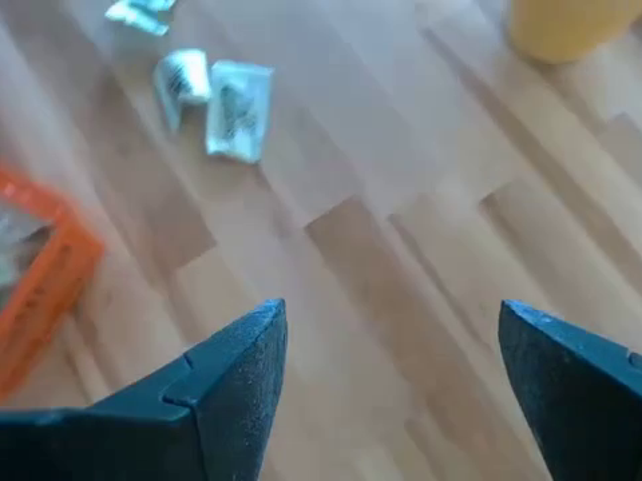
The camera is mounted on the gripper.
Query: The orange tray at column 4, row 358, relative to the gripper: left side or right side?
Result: left
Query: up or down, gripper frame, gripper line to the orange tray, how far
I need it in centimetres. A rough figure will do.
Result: 6 cm down
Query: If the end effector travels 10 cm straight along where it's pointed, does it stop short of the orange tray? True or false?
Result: false
